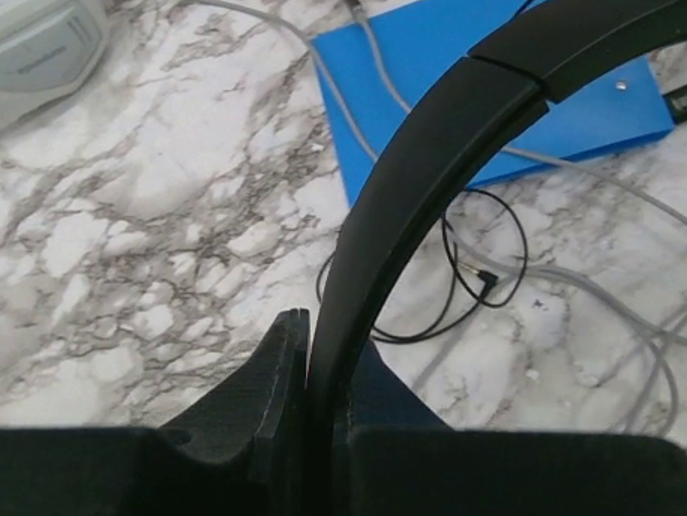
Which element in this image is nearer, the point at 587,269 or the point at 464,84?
the point at 464,84

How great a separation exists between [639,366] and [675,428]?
0.042 m

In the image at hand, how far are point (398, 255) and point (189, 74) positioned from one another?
44.6 cm

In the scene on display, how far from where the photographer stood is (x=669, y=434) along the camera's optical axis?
0.359 m

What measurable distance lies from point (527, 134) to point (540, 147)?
13 mm

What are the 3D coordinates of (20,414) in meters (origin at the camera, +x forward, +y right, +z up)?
(0.423, -0.232, -0.113)

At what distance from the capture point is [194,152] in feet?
1.505

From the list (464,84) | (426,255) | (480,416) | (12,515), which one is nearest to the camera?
(12,515)

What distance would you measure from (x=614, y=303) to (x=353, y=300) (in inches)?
13.70

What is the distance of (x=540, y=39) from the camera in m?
0.078

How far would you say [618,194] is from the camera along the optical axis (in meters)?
0.403

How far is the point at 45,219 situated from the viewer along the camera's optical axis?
462mm

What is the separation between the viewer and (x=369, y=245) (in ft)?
0.280

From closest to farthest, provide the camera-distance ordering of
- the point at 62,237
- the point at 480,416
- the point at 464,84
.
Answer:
the point at 464,84
the point at 480,416
the point at 62,237

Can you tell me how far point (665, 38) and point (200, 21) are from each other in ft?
1.568

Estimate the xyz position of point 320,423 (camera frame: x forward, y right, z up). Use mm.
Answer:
(88, -3, -25)

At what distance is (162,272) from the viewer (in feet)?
1.432

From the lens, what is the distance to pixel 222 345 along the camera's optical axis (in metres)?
0.415

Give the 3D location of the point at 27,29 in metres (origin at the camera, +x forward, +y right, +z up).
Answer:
(0.418, -0.226, 0.164)

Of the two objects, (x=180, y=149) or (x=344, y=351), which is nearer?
(x=344, y=351)

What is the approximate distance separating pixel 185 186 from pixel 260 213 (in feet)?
0.215

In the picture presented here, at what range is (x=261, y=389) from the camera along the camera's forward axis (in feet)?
0.303

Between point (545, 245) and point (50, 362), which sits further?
point (50, 362)
